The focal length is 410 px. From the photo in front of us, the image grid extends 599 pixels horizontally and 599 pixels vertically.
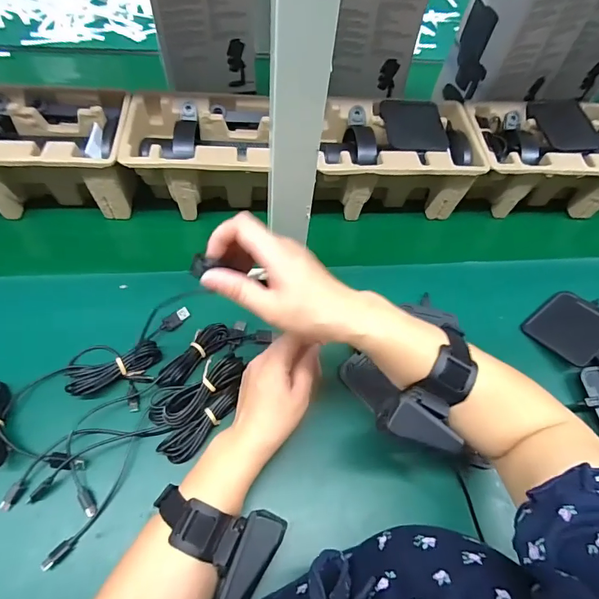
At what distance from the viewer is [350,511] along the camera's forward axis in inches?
15.41

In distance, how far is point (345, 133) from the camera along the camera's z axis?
0.575m

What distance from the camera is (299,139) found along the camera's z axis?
0.321m

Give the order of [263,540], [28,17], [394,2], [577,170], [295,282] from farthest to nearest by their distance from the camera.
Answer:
[28,17], [394,2], [577,170], [263,540], [295,282]

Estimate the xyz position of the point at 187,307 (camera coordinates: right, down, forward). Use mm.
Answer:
(-131, 9, 483)

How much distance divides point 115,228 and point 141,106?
0.179 metres

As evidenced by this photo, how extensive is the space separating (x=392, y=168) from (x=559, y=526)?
1.340 ft

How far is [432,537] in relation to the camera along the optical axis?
26.0 cm

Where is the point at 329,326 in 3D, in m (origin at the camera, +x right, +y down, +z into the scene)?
(0.022, 0.019, 0.302)

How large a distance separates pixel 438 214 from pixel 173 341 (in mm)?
409

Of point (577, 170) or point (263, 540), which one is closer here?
point (263, 540)

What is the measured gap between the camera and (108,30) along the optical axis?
77.3 cm

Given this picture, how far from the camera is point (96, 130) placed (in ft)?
1.654

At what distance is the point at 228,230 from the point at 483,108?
0.481m

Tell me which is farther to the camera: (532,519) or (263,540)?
(263,540)

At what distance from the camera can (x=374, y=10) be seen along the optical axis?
2.009 feet

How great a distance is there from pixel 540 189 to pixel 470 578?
55.6cm

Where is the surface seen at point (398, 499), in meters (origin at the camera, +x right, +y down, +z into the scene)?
(0.096, 0.192, 0.396)

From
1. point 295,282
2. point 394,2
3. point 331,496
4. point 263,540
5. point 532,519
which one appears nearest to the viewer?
point 532,519

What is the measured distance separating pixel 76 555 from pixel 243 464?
0.532 ft

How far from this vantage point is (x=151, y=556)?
0.313 m

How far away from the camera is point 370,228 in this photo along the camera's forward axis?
650mm

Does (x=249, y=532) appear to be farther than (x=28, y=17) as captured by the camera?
No
